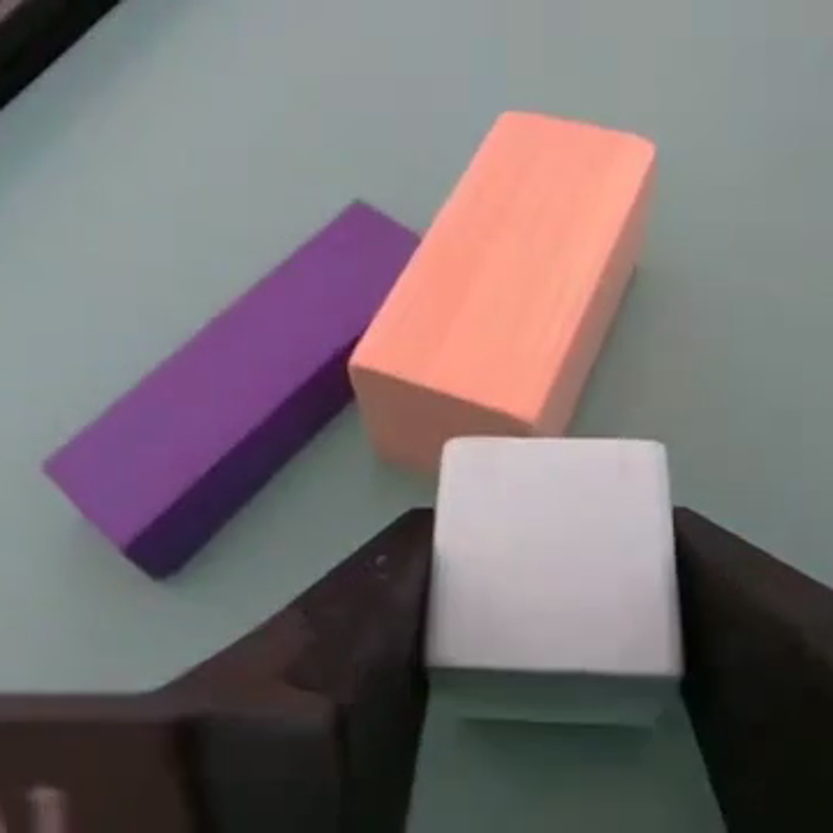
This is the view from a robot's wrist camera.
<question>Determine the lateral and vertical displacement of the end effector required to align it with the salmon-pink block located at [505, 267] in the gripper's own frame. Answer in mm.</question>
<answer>left by 6 mm / up by 38 mm</answer>
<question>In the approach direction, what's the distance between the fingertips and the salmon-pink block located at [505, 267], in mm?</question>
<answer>approx. 23 mm</answer>
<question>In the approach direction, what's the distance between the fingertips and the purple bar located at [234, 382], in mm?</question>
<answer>approx. 24 mm</answer>
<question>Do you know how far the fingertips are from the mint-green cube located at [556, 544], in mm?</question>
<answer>approx. 16 mm</answer>
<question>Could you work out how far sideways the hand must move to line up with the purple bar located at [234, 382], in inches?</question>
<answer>left by 2.0 in</answer>
